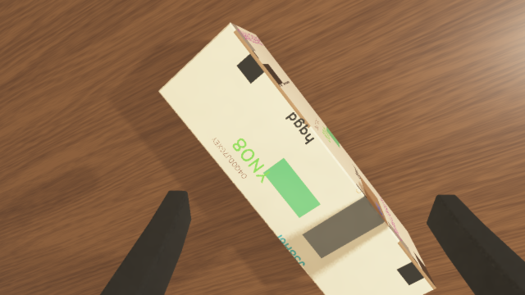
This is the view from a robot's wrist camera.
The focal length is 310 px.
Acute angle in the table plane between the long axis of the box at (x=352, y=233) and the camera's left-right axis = 51 degrees
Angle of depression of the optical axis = 72 degrees
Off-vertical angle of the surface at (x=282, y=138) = 90 degrees
